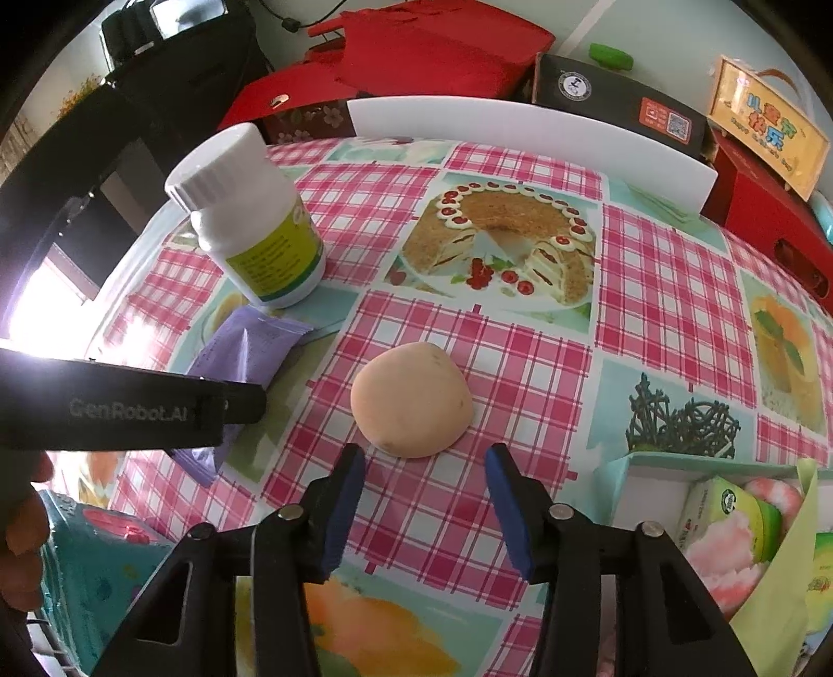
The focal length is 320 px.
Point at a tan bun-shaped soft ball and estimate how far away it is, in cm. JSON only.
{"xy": [412, 408], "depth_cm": 12.3}
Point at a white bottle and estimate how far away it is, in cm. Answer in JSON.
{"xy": [250, 220], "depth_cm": 11.9}
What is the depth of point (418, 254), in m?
0.180
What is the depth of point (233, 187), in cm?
10.3
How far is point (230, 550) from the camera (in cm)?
6.2
